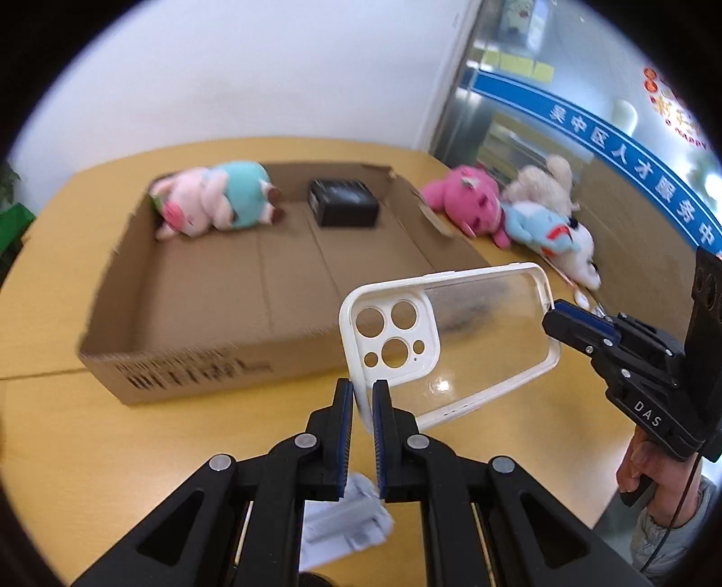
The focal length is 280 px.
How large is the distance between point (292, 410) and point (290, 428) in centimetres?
1.7

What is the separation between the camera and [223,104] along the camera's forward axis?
0.574m

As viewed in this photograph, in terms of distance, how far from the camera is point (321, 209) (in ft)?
1.274

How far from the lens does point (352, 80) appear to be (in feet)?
2.163

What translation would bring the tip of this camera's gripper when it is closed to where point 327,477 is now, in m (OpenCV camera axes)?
(-0.009, 0.010, -0.065)

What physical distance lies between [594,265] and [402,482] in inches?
28.31

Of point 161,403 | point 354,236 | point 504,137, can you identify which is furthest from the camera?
point 504,137

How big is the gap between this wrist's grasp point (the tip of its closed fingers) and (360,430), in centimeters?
12.8

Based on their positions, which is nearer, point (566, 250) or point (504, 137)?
point (566, 250)

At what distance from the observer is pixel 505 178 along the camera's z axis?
76.7 cm

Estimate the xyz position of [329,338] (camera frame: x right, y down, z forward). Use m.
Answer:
(-0.025, 0.019, 0.201)

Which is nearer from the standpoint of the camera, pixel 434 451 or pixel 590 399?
pixel 434 451

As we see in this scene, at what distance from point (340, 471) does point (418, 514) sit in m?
0.191

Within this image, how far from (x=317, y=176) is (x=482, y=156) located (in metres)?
0.725

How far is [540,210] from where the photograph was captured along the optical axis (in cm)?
49.5

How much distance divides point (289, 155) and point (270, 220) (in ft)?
1.296

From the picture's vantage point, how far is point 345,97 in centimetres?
70.7

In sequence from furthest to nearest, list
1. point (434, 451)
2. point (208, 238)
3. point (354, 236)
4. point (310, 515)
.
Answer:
point (354, 236)
point (208, 238)
point (310, 515)
point (434, 451)

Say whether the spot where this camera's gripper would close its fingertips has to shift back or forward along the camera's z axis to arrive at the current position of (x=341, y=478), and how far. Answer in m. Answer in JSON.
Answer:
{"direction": "back", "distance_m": 0.065}

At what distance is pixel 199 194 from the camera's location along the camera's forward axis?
0.937 ft

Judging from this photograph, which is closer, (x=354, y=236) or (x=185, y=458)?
(x=185, y=458)

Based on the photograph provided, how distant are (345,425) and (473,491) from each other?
0.149 feet

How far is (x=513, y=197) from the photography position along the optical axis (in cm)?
60.9

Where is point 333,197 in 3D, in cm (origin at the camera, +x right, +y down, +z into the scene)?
(-4.5, -17.6, 39.8)

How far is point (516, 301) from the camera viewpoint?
159 mm

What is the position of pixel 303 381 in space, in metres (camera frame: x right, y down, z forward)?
(-0.056, 0.066, 0.254)

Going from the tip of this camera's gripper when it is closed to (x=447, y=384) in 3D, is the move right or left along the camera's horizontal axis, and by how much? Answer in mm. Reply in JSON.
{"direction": "right", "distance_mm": 44}
